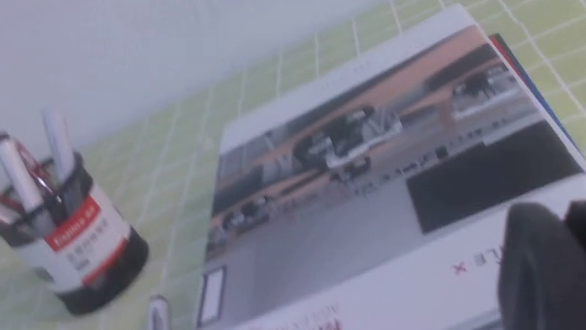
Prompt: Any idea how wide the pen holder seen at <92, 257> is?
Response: 10 cm.

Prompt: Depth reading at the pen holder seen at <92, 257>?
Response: 52 cm.

